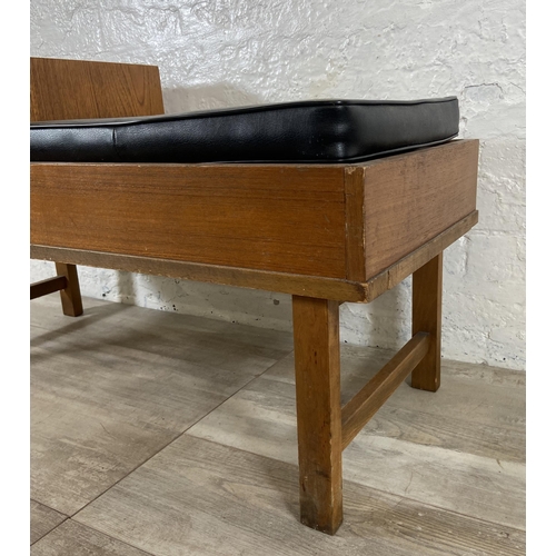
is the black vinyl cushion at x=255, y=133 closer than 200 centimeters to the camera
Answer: yes
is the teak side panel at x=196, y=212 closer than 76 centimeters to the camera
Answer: no
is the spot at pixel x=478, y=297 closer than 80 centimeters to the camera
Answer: no
